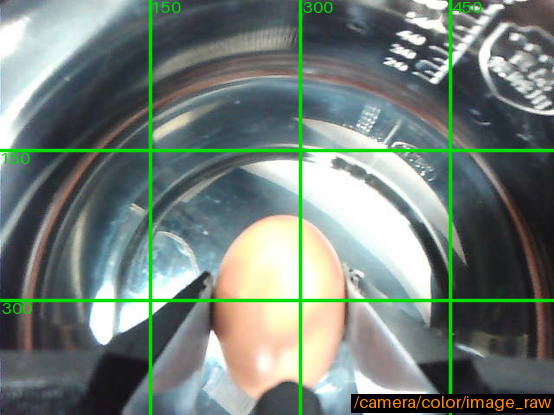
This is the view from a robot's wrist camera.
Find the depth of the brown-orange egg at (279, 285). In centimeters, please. about 10.5cm
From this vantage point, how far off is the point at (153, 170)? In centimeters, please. about 15.4cm
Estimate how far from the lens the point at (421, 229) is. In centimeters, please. about 16.8cm
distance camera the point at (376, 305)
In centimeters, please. about 10.8cm
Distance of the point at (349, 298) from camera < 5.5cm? no
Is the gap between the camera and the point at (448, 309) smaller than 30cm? yes
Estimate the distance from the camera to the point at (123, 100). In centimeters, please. about 12.1cm
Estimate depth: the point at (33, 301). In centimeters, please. about 13.6cm
